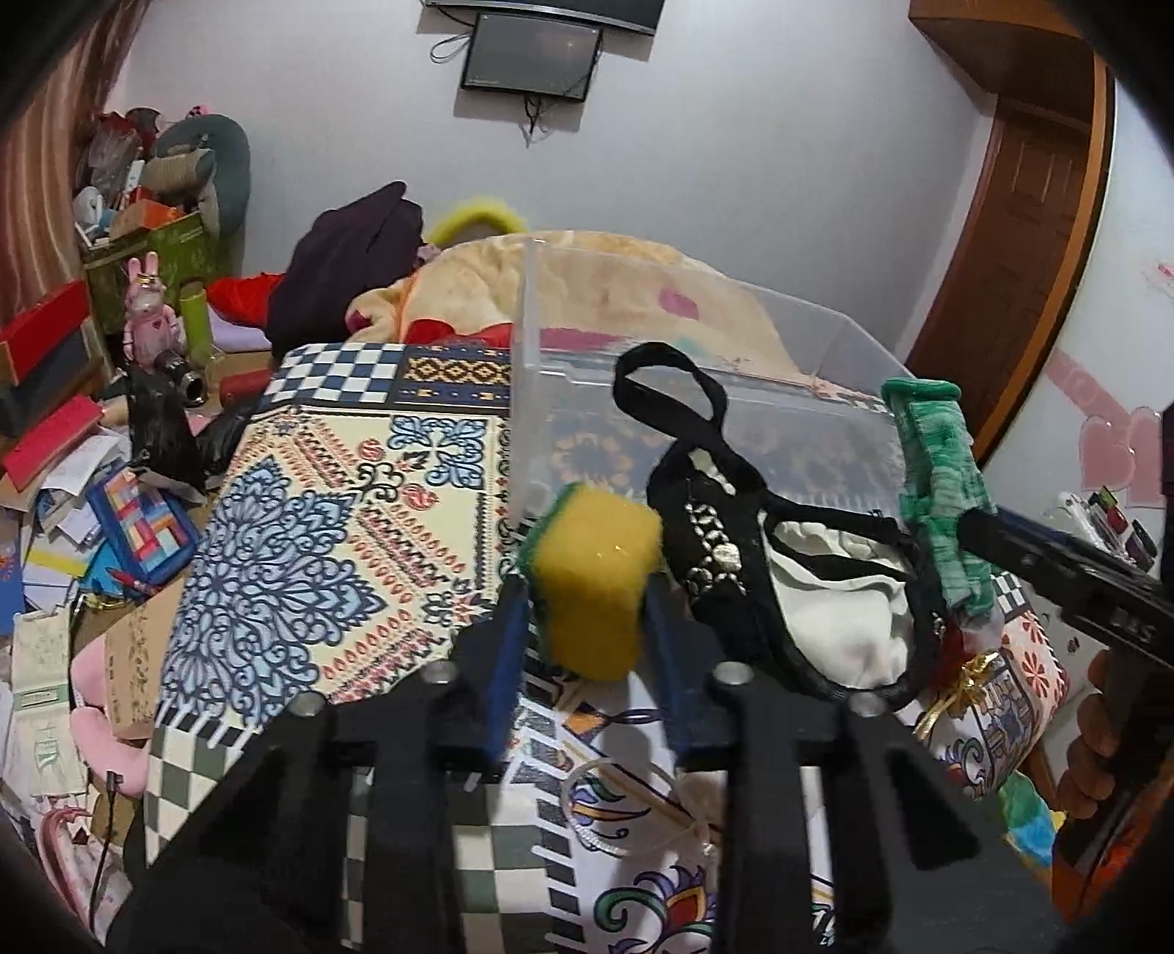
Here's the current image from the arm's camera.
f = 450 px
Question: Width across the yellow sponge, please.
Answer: About 0.031 m, judging by the image.

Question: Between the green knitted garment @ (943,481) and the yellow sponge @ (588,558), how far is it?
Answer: 0.153 m

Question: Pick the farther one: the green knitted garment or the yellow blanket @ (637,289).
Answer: It's the yellow blanket.

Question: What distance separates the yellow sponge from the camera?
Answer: Depth: 0.105 m.

